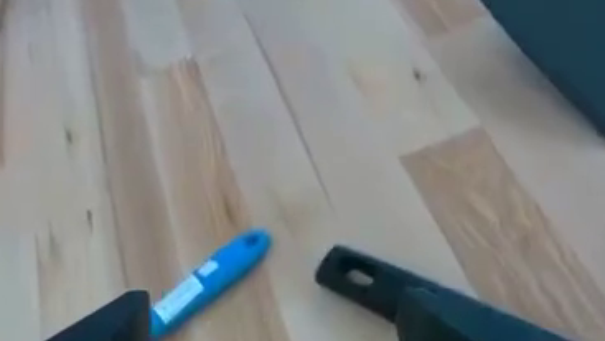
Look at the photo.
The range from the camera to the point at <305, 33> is 36.9 centimeters.
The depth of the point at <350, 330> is 24.6 centimeters.
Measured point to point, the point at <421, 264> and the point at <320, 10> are 20.1 centimeters apart.
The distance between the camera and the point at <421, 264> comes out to 26.0 centimeters.
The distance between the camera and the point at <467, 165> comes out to 28.8 centimeters.
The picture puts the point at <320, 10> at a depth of 38.1 centimeters.
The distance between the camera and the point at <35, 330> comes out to 27.5 centimeters.
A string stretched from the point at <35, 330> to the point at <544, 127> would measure 29.2 centimeters.
